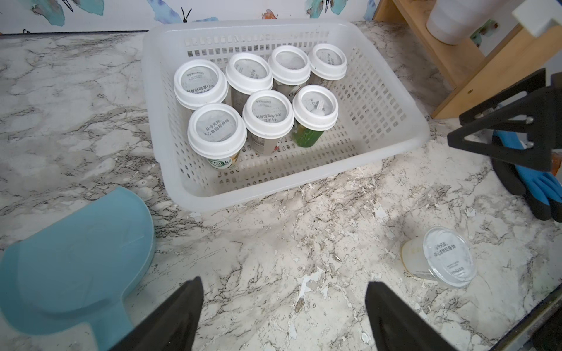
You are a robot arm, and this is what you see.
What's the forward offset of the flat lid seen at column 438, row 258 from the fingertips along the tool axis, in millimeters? About 125 mm along the axis.
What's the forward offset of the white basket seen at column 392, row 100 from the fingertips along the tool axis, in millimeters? About 255 mm along the axis.
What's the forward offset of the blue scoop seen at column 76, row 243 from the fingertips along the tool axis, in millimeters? About 118 mm along the axis.
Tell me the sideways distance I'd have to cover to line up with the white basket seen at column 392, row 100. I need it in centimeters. 16.5 cm to the right, more or less.
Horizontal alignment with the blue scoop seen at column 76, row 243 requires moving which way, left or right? The answer is left.
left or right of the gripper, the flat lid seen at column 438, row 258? Right!
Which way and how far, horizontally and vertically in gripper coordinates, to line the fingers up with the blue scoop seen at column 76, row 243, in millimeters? Shift 253 mm to the left and 85 mm down.
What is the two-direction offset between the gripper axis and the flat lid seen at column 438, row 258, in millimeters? Aligning the claw with the flat lid seen at column 438, row 258 in the end effector's frame takes 204 mm to the right and 116 mm down.
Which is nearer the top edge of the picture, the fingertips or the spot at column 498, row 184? The spot at column 498, row 184 is nearer the top of the picture than the fingertips.
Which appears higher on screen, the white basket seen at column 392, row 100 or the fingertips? The white basket seen at column 392, row 100 is higher in the picture.
